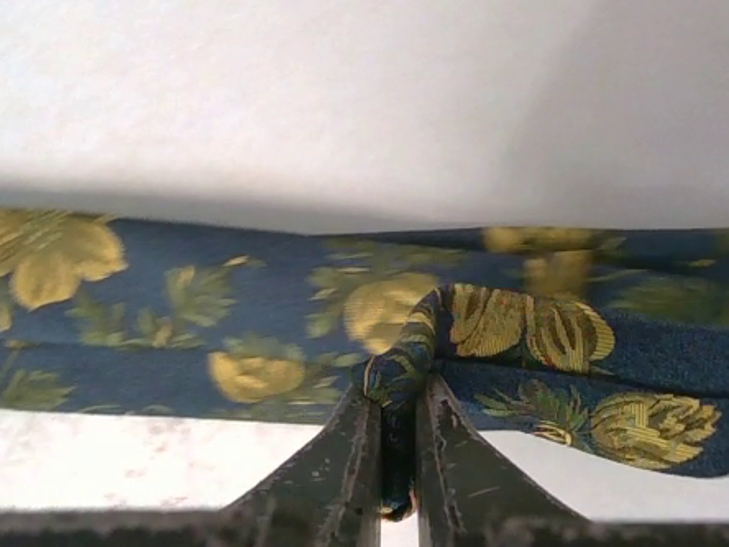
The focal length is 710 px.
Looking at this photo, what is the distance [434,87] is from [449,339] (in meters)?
0.062

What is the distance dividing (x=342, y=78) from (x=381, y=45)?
0.012m

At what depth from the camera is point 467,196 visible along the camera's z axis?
0.177 metres

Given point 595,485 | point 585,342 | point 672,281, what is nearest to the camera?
point 585,342

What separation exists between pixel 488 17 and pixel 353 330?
81mm

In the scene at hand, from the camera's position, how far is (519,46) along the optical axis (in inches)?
6.52

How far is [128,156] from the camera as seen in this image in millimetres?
181

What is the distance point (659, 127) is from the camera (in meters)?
0.168

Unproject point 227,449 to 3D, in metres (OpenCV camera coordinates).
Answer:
(-0.040, 0.051, 0.206)

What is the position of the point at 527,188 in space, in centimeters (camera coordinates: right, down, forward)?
(4.1, -2.1, 17.5)

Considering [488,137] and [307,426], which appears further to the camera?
[307,426]

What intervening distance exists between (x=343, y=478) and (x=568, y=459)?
127 mm

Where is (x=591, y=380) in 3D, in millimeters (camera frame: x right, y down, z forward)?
(48, 22, 145)

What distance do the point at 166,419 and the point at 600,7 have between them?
0.157 metres

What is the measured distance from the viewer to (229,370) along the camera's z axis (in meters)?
0.188

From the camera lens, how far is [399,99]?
6.76 inches

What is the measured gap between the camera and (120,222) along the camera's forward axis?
177 millimetres

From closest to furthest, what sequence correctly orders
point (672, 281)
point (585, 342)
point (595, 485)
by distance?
point (585, 342) < point (672, 281) < point (595, 485)

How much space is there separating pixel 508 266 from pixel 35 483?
0.155 m

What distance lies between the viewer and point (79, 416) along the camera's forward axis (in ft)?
0.677

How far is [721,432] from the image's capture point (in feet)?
0.471

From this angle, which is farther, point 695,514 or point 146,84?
point 695,514

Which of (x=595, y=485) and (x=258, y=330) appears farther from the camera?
(x=595, y=485)
